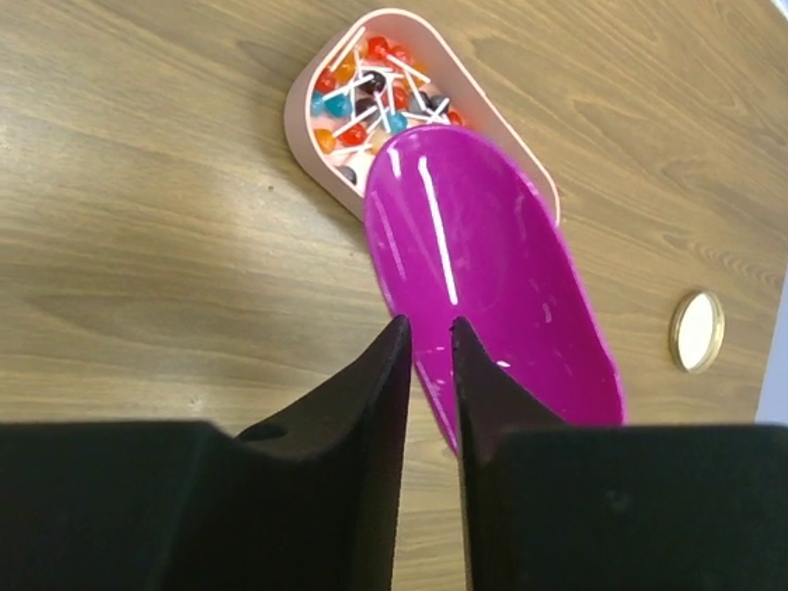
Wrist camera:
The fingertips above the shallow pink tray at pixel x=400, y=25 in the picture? No.
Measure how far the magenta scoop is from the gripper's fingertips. About 0.034 m.
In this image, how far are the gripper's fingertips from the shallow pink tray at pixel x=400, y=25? About 0.216 m.
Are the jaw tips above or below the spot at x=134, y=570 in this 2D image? Above.
